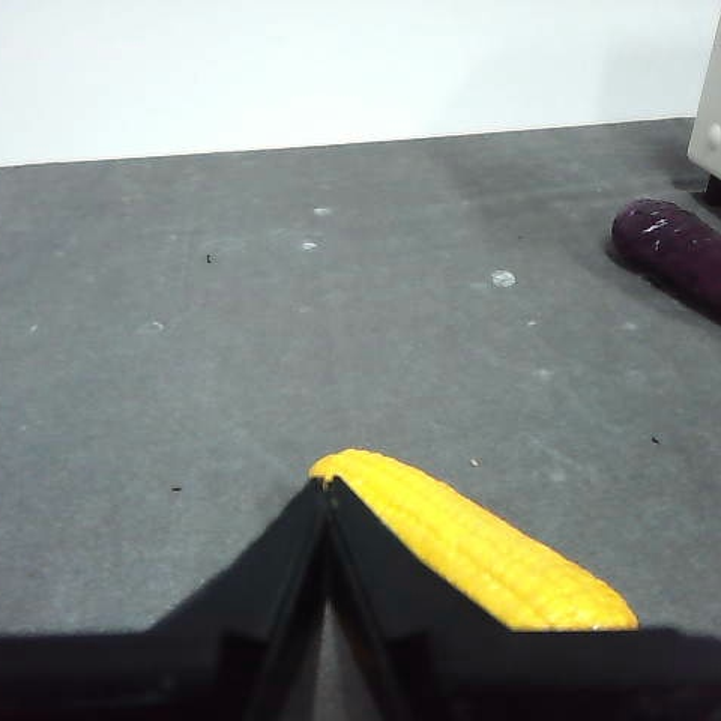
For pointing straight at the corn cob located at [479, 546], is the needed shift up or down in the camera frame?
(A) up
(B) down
(B)
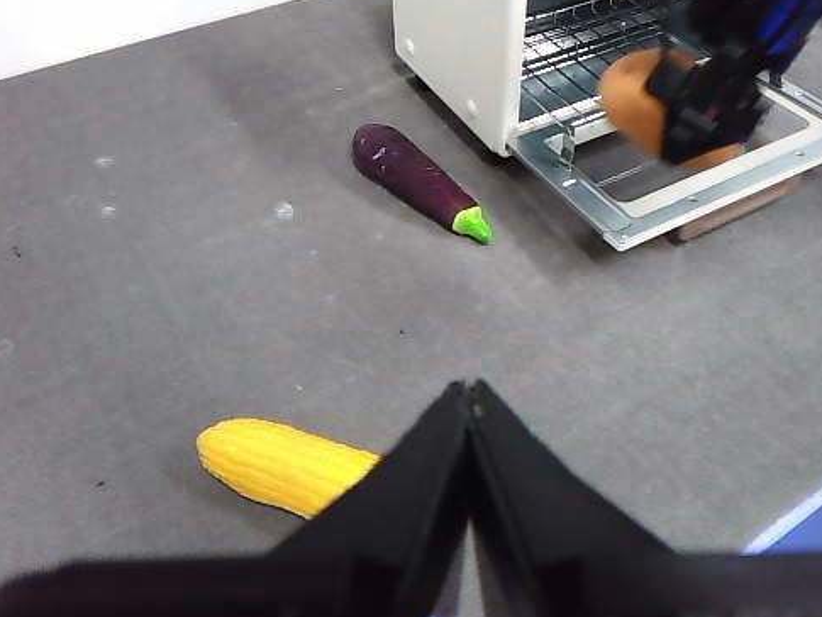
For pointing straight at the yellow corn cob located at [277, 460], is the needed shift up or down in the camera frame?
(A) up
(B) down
(B)
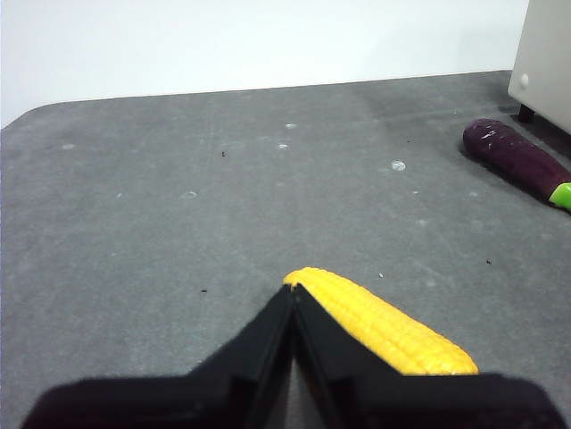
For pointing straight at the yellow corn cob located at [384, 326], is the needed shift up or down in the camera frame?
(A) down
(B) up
(A)
